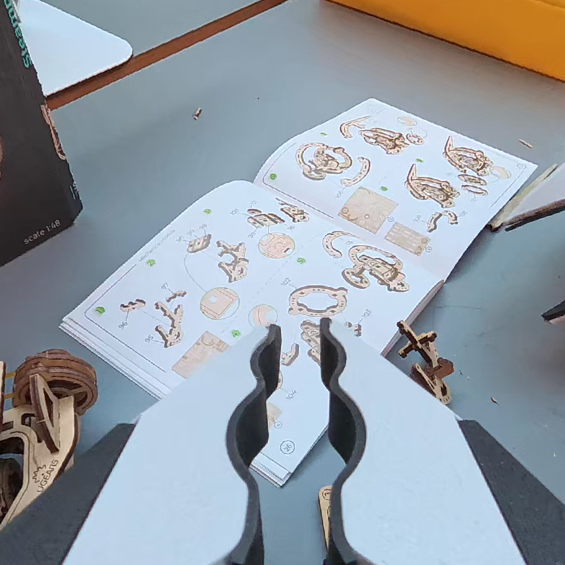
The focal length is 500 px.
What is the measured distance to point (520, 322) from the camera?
266mm

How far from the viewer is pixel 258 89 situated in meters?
0.435

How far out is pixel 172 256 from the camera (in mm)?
280

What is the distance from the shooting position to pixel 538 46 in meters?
0.460

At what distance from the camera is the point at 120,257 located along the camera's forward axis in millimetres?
294

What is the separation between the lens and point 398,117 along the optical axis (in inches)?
16.05
